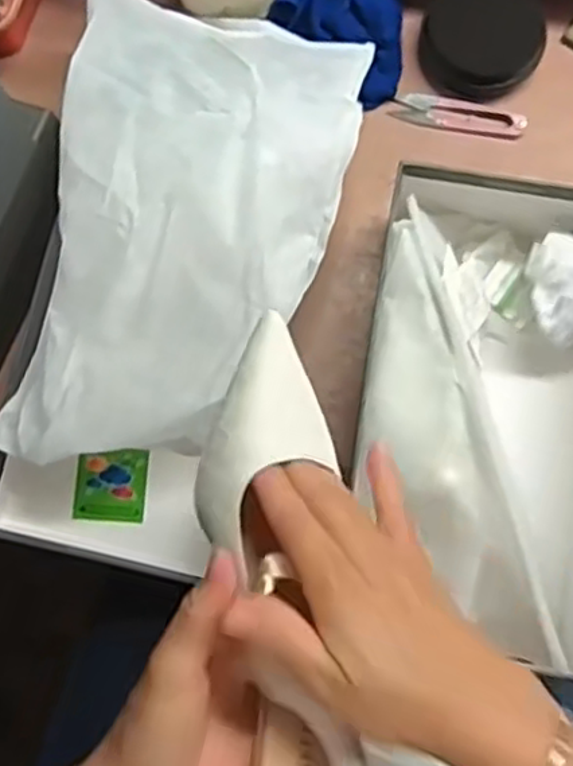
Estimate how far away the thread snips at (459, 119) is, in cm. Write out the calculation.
Opposite edges: (391, 102), (525, 128)
Real size ≈ 10.6 cm
Size in the image = sqrt((525 - 391)^2 + (128 - 102)^2) = 136 px
Focal length ≈ 830 px
Distance = focal length * real size / size in the image = 830 * 10.6 / 136 = 64.7 cm
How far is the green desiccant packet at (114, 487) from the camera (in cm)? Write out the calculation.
Opposite edges: (74, 487), (146, 487)
Real size ≈ 5.0 cm
Size in the image = 146 - 74 = 72 px
Distance = focal length * real size / size in the image = 830 * 5.0 / 72 = 57.6 cm
